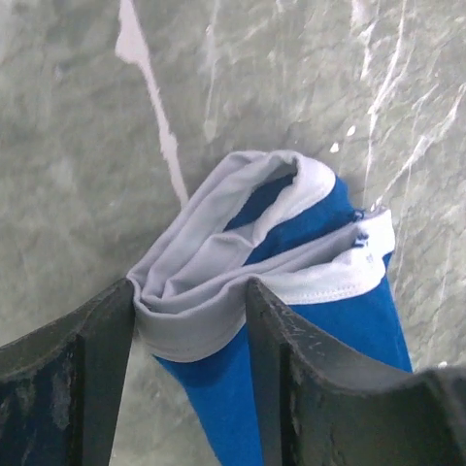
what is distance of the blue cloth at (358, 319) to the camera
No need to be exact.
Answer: 168 mm
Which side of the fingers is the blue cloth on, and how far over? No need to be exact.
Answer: Right by 68 mm
